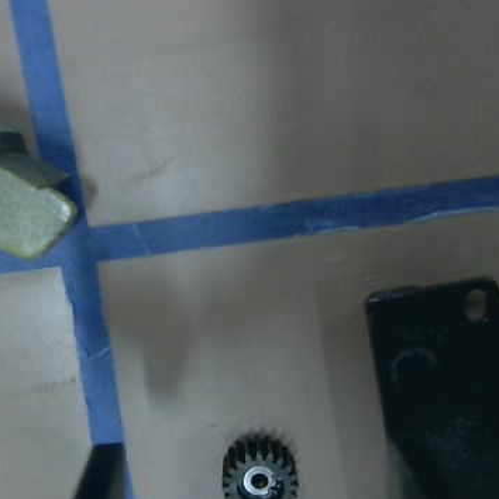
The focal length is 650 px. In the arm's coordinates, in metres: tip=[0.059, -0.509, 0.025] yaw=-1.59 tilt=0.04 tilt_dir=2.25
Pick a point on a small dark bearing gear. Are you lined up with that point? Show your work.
Small dark bearing gear: at (258, 464)
Where the gripper would land: (250, 418)
Error right in the image ≈ 0.002 m
Error up in the image ≈ -0.011 m
Image right, in the arm's axes = (cos(yaw), sin(yaw)) = (cos(-1.59), sin(-1.59)) = (-0.019, -1.000)
Image up, in the arm's axes = (-sin(yaw), cos(yaw)) = (1.000, -0.019)
Move = error right × image right + error up × image up = 0.002 × (-0.019, -1.000) + (-0.011) × (1.000, -0.019) = (-0.011, -0.002) m
Target = tip + move = (0.059, -0.509) + (-0.011, -0.002) = (0.048, -0.511) m
Length of the move = √((-0.011)² + (-0.002)²) = 0.011 m
Lined up (within 0.02 m)? 0.011 < 0.02, so yes
